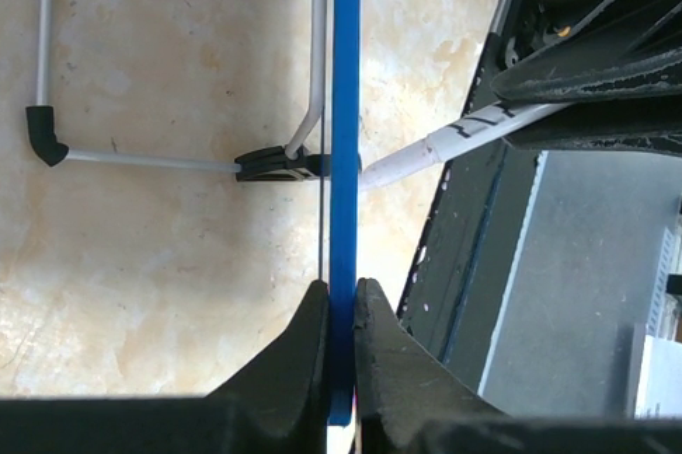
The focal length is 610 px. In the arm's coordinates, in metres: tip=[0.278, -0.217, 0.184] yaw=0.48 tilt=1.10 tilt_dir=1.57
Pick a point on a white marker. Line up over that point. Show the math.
White marker: at (498, 118)
Spot straight below the gripper: (87, 268)
Offset right in the picture ≈ 0.054 m
Offset up in the picture ≈ 0.051 m
Picture right, in the arm's axes = (cos(yaw), sin(yaw)) = (cos(0.48), sin(0.48)) = (0.887, 0.462)
Picture up, in the arm's axes = (-sin(yaw), cos(yaw)) = (-0.462, 0.887)
Move = offset right × picture right + offset up × picture up = 0.054 × (0.887, 0.462) + 0.051 × (-0.462, 0.887) = (0.024, 0.070) m
Goal = tip + move = (0.278, -0.217) + (0.024, 0.070) = (0.302, -0.147) m
Length of the move = √(0.024² + 0.070²) = 0.074 m
Lined up to begin with (within 0.02 m)? 0.074 ≥ 0.02, so no
